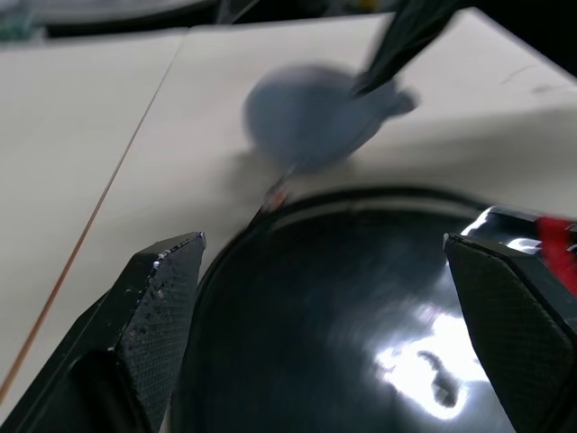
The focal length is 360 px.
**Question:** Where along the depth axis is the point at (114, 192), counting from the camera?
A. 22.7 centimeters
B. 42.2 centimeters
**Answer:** A

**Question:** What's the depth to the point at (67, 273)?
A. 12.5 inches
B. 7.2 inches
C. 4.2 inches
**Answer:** B

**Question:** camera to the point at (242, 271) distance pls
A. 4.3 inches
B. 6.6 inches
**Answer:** B

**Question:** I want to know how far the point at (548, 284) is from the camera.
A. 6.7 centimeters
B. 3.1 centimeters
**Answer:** A

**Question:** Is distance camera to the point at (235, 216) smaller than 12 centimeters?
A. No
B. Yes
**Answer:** A

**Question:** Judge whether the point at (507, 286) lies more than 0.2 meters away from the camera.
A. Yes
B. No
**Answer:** B

